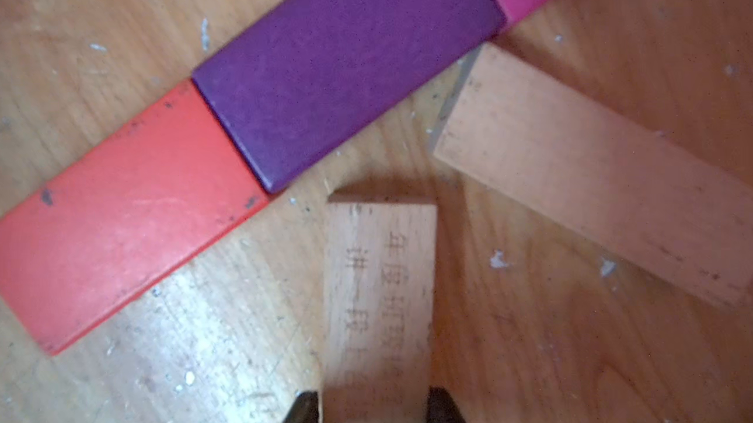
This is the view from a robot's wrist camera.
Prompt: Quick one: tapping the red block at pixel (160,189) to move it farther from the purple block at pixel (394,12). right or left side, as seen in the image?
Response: right

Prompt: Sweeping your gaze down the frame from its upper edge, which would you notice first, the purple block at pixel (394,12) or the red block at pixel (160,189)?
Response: the purple block

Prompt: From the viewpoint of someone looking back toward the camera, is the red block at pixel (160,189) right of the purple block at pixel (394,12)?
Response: yes

